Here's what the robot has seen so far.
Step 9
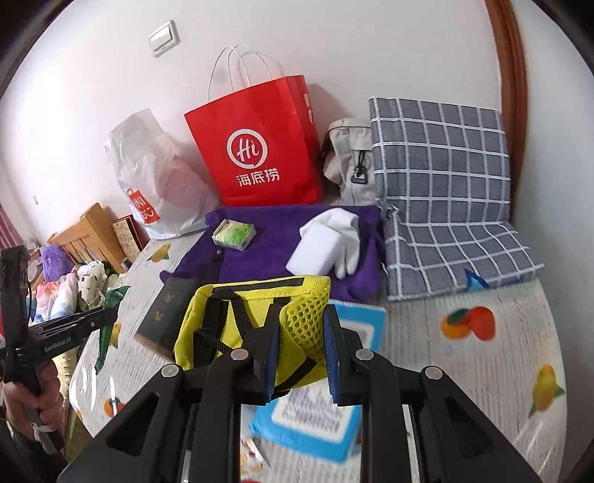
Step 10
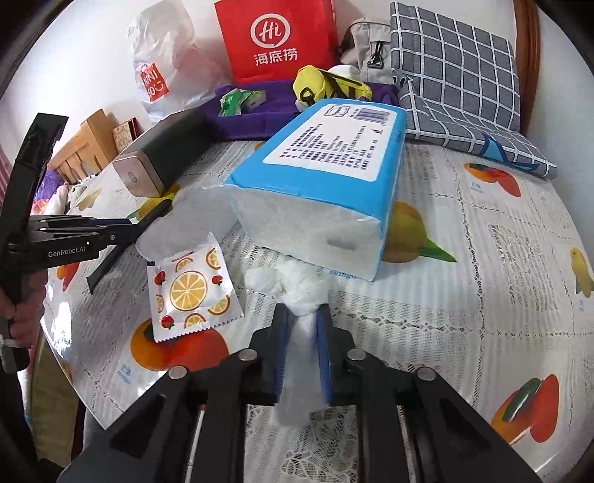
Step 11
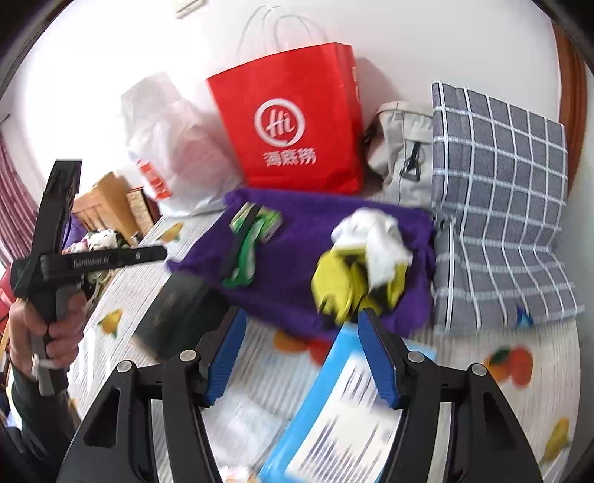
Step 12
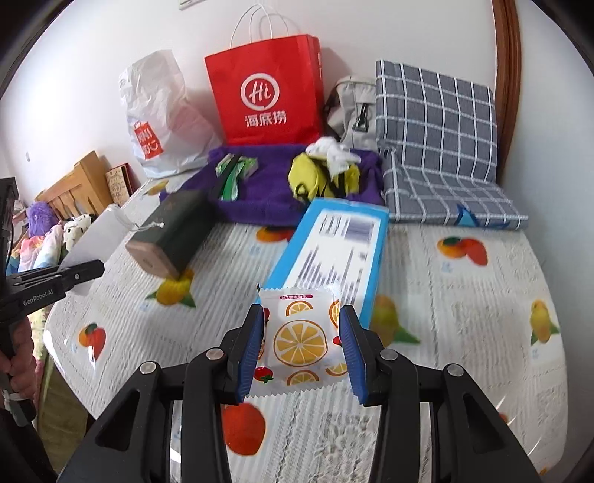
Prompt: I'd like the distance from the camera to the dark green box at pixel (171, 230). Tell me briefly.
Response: Maybe 251 mm.

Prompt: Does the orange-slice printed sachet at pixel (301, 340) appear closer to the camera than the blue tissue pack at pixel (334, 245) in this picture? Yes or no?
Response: Yes.

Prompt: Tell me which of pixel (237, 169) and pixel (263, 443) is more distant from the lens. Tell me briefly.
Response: I'd go with pixel (237, 169).

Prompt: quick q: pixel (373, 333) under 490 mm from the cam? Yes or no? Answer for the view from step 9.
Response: Yes.

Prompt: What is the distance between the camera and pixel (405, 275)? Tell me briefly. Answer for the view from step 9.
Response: Approximately 271 mm.

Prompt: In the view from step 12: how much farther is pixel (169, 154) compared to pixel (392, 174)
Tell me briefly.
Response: By about 124 mm.

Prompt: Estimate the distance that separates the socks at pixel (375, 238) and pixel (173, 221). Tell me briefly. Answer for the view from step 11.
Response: Around 479 mm.

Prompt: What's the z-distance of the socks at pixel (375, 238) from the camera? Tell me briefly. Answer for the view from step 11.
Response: I'd say 216 mm.

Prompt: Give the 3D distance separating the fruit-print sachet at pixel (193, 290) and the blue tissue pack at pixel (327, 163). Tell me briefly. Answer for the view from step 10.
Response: roughly 112 mm

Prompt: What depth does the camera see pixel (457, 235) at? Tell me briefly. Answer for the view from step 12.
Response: It's 274 mm away.

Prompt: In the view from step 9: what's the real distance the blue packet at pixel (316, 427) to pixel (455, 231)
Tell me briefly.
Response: My estimate is 345 mm.

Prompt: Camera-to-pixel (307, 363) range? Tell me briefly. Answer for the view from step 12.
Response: Somewhere near 105 mm.

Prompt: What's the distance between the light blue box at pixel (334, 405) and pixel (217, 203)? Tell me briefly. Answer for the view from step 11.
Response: approx 422 mm

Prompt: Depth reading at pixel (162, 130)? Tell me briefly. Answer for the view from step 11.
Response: 308 mm from the camera.

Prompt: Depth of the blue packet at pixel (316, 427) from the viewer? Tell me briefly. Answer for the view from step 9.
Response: Its depth is about 147 mm.

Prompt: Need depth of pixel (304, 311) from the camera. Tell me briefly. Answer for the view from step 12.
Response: Depth: 122 mm.

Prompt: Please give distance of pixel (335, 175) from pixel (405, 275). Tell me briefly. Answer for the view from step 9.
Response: roughly 251 mm

